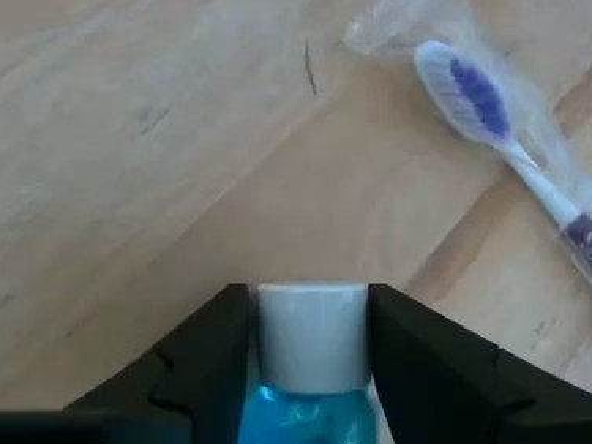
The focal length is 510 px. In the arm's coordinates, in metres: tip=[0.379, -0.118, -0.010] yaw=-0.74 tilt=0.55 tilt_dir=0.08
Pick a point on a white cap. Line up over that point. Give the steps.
White cap: at (313, 337)
Where the gripper would land: (302, 301)
Gap right in the image ~ -0.007 m (measured in the arm's xy plane; from this camera angle, the point appears right of the landing spot)
Gap up in the image ~ -0.004 m
Image right, in the arm's axes = (cos(yaw), sin(yaw)) = (cos(-0.74), sin(-0.74)) = (0.738, -0.674)
Image up, in the arm's axes = (-sin(yaw), cos(yaw)) = (0.674, 0.738)
Move = gap right * image right + gap up * image up = -0.007 * (0.738, -0.674) + (-0.004) * (0.674, 0.738) = (-0.008, 0.002) m
New position = tip + move = (0.379, -0.118) + (-0.008, 0.002) = (0.371, -0.116) m
Distance to move = sqrt((-0.008)**2 + 0.002**2) = 0.008 m
Lined up before the move (within 0.02 m)? 0.008 < 0.02, so yes
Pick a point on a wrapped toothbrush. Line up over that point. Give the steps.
Wrapped toothbrush: at (583, 223)
Where the gripper would land: (302, 301)
Gap right in the image ~ 0.074 m
Gap up in the image ~ 0.017 m
Image right, in the arm's axes = (cos(yaw), sin(yaw)) = (cos(-0.74), sin(-0.74)) = (0.738, -0.674)
Image up, in the arm's axes = (-sin(yaw), cos(yaw)) = (0.674, 0.738)
Move = gap right * image right + gap up * image up = 0.074 * (0.738, -0.674) + 0.017 * (0.674, 0.738) = (0.066, -0.037) m
New position = tip + move = (0.379, -0.118) + (0.066, -0.037) = (0.445, -0.155) m
Distance to move = sqrt(0.066**2 + (-0.037)**2) = 0.076 m
Lined up before the move (within 0.02 m)? 0.076 >= 0.02, so no
